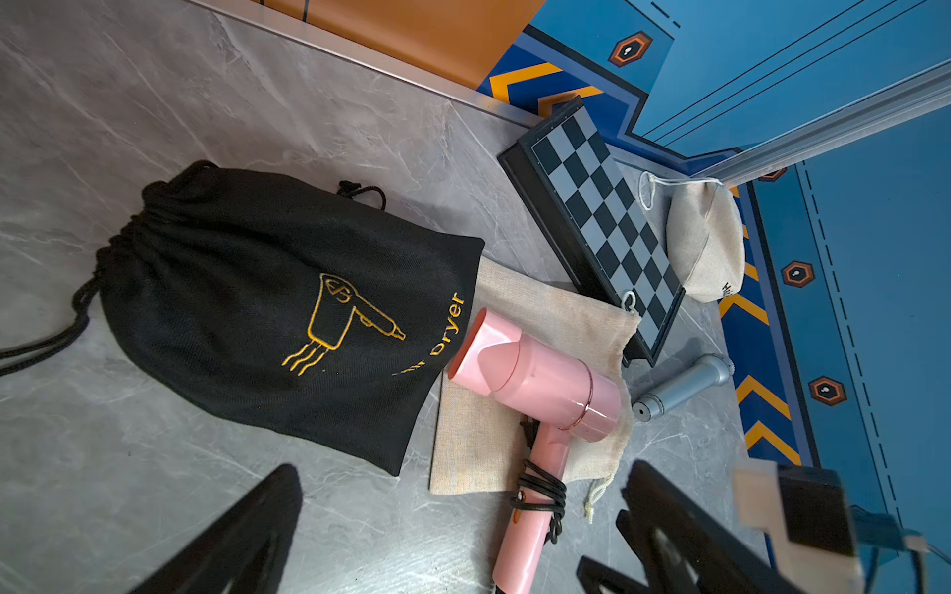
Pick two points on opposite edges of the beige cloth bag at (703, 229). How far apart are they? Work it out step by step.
Actual span ≈ 19.0 cm
Opposite edges: (699, 182), (710, 301)
Apparent span = √((710 - 699)² + (301 - 182)²) = 120 px
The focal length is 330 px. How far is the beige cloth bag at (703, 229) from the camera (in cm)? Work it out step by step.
Depth = focal length × actual span / apparent span = 330 × 19.0 / 120 = 52.2 cm
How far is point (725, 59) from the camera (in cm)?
42.6
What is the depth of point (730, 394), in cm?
61.6
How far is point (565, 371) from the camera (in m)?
0.302
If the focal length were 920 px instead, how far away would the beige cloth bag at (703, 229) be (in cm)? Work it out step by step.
Depth = focal length × actual span / apparent span = 920 × 19.0 / 120 = 145.7 cm
